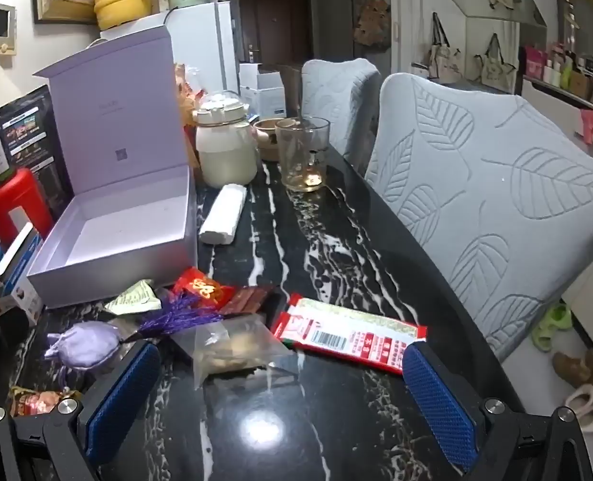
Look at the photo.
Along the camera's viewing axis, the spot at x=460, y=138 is 0.361 metres out.
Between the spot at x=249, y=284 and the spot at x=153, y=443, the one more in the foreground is the spot at x=153, y=443.
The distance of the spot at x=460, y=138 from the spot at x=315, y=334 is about 0.340 metres.
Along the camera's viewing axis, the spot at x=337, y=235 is 0.379 metres out.
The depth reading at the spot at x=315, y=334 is 0.247 metres.
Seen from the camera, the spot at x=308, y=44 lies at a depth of 3.276 metres.
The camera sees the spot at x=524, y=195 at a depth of 0.259 metres.
